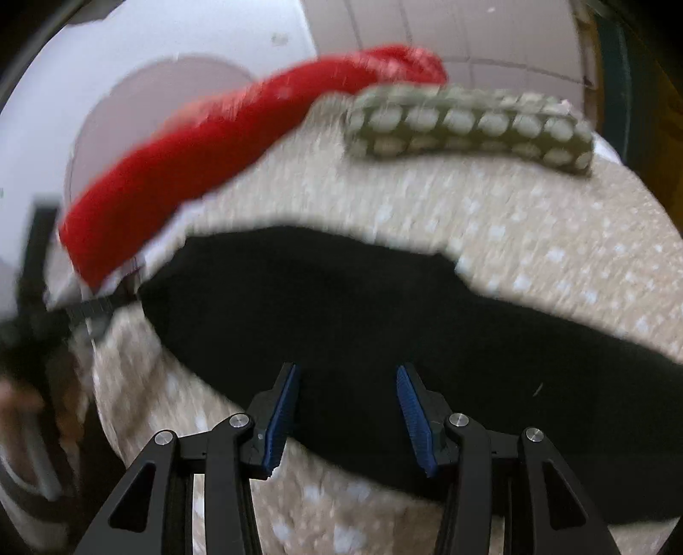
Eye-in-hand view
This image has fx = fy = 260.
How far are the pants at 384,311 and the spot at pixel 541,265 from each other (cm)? 14.0 centimeters
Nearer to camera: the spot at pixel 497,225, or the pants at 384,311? the pants at 384,311
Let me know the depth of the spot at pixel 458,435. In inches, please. 2.6 inches
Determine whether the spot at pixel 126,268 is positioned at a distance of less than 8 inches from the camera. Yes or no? no
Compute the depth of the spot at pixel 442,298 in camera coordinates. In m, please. 0.148 meters
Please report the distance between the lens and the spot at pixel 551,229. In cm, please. 19.1 centimeters
